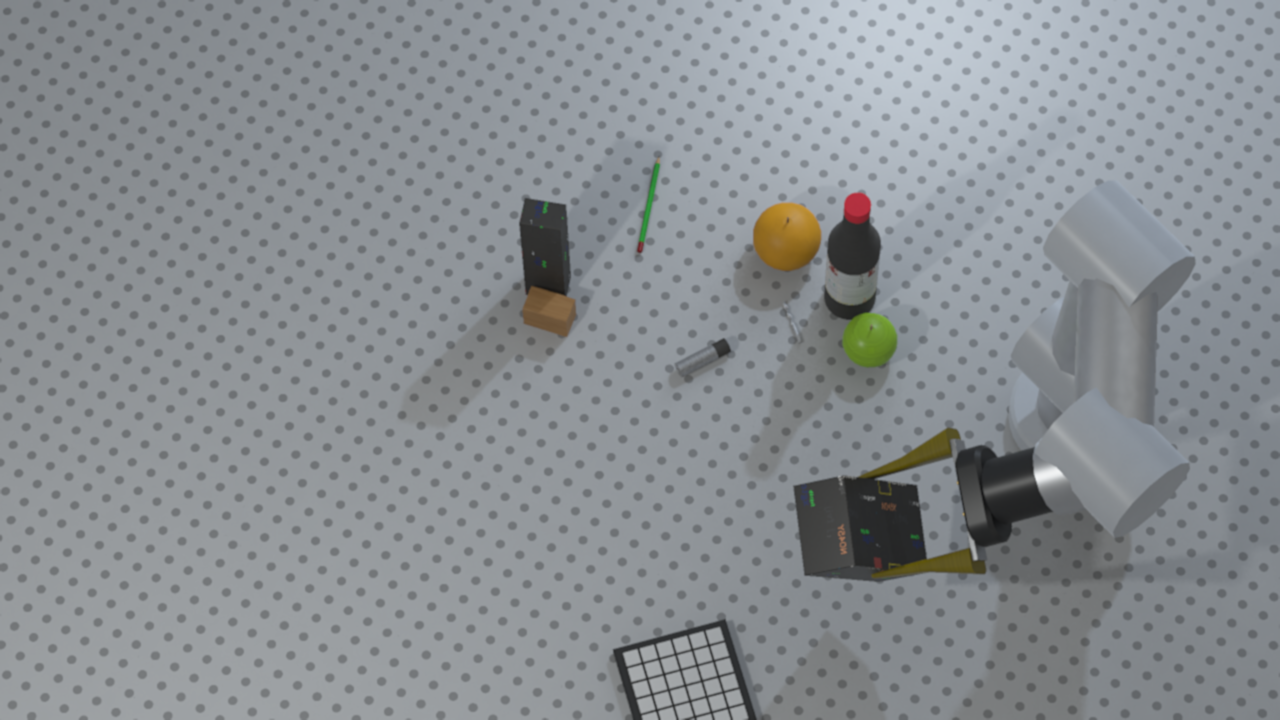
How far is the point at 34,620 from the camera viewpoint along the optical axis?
4217 mm

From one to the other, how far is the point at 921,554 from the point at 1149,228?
0.447m

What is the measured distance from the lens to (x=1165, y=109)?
14.682ft

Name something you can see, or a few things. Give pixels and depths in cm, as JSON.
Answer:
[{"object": "pencil", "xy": [648, 206], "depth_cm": 442.1}, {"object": "box", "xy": [858, 527], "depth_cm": 398.8}]

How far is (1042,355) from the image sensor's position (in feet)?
13.576

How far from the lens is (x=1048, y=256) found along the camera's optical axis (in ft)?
13.052

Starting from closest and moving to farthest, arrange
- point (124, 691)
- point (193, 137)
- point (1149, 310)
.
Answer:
point (1149, 310), point (124, 691), point (193, 137)

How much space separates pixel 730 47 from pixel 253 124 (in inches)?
22.64

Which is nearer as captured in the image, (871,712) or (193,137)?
(871,712)

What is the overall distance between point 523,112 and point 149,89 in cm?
44.7

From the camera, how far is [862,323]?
429.8cm

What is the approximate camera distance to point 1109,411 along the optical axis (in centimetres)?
387.4

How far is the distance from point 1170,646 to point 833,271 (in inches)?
22.18

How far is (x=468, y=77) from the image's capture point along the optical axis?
14.783 ft

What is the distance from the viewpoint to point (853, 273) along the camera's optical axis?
4254 mm

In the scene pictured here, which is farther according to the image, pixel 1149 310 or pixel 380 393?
pixel 380 393

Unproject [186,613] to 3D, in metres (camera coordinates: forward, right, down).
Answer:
(4.219, -0.506, 0.283)

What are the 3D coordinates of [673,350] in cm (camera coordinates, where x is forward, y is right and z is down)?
(434.9, 3.9, -1.1)
